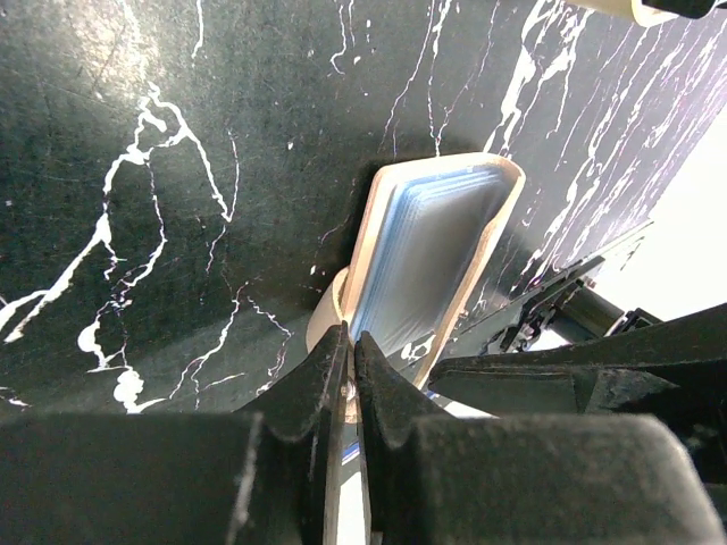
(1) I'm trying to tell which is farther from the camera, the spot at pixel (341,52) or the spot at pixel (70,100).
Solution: Farther: the spot at pixel (341,52)
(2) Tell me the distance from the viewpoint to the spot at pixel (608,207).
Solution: 42.4 cm or so.
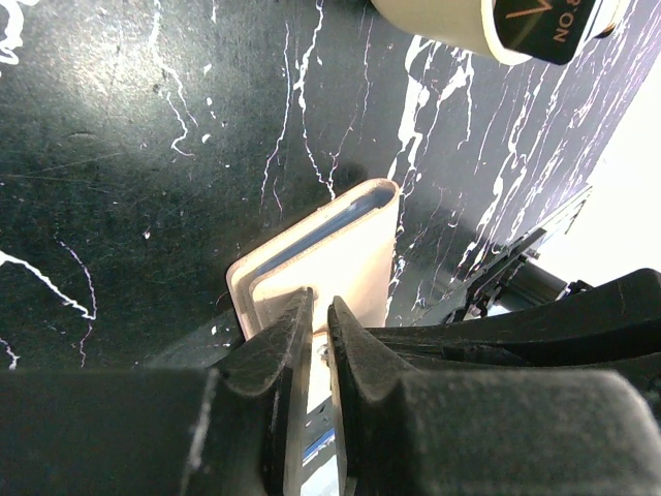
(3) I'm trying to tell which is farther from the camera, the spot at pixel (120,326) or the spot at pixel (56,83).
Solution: Farther: the spot at pixel (120,326)
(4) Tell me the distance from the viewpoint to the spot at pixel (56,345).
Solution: 10.3 cm or so.
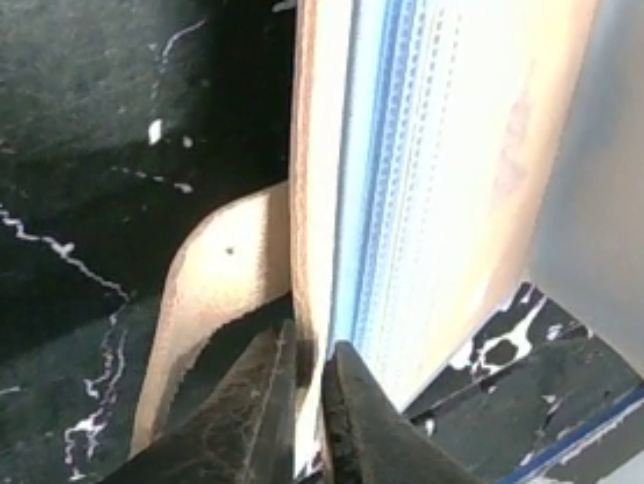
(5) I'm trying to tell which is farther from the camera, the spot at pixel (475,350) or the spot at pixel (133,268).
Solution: Farther: the spot at pixel (475,350)
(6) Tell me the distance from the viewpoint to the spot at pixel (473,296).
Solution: 19.8 cm or so.
